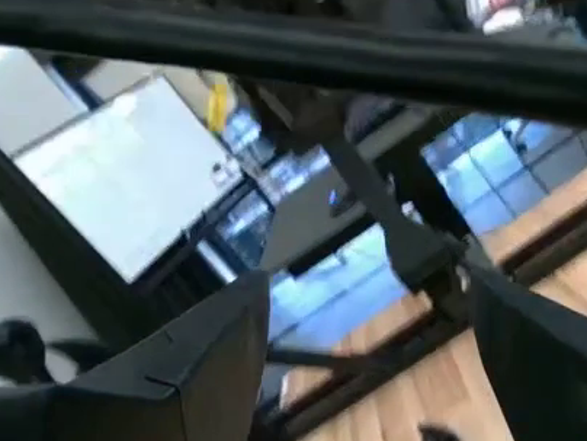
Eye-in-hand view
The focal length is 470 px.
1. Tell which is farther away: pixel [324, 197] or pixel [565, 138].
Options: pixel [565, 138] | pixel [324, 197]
pixel [565, 138]
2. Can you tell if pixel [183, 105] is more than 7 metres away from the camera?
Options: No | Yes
No
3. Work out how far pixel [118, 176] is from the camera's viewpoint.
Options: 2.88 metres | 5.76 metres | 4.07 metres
2.88 metres
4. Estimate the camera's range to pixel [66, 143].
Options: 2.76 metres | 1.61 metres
2.76 metres
